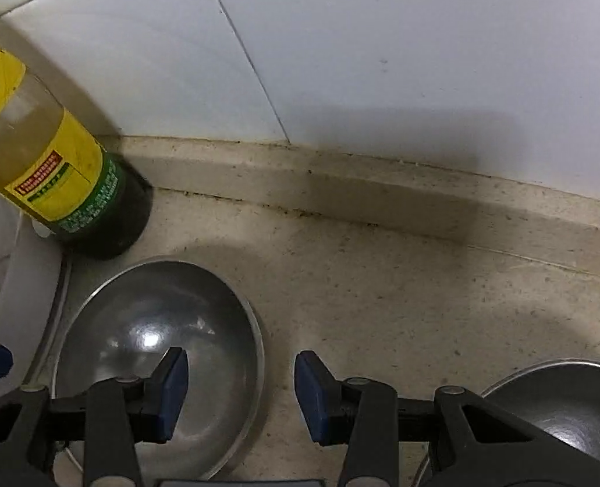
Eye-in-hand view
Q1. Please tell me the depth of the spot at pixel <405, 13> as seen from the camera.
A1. Looks like 5.2 inches.

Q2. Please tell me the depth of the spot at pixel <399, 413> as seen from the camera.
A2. Looks like 3.5 inches.

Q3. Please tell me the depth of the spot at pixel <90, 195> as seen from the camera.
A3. Looks like 9.4 inches.

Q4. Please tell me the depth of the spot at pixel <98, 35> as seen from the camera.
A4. Looks like 7.6 inches.

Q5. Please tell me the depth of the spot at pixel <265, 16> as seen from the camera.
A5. Looks like 6.1 inches.

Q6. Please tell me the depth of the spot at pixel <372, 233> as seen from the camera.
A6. Looks like 9.4 inches.

